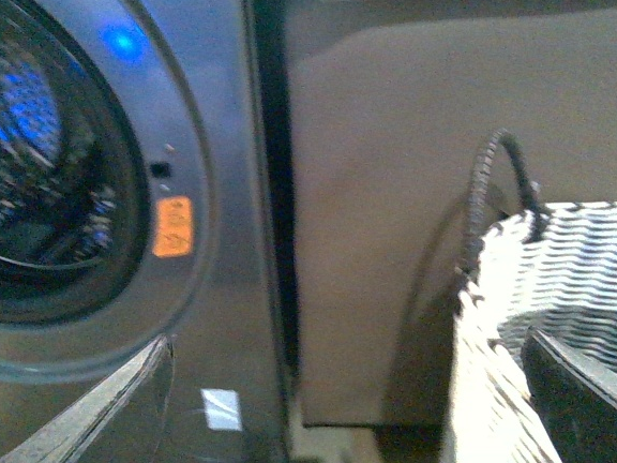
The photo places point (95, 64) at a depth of 0.334 meters.
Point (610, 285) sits 0.420 meters from the camera.
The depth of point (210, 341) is 0.462 meters.
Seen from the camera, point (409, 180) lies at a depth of 0.386 meters.
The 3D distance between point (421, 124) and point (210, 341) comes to 0.308 meters.
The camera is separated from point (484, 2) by 0.318 meters.
